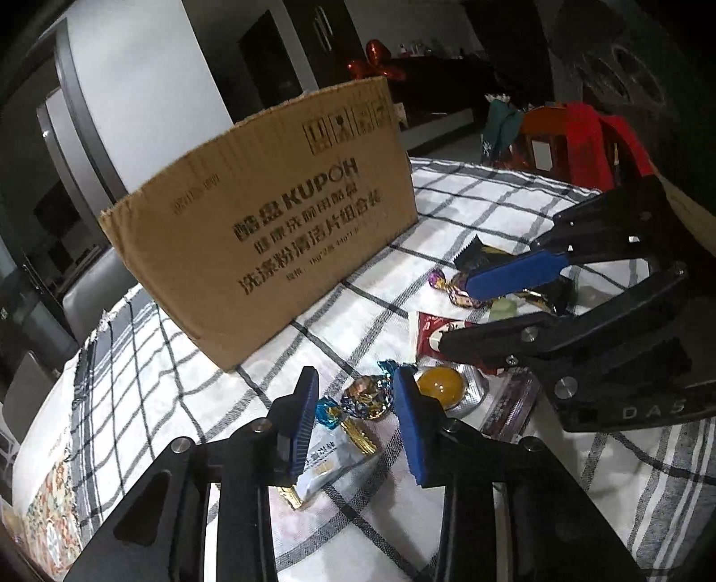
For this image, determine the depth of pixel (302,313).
approx. 22.1 cm
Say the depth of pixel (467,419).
approx. 12.6 cm
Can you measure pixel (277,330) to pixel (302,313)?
approx. 2.5 cm
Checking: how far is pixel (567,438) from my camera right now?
approx. 9.7 cm
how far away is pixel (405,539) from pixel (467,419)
approx. 7.0 cm
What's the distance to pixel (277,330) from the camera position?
approx. 21.0 cm
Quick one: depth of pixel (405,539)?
approx. 9.2 cm
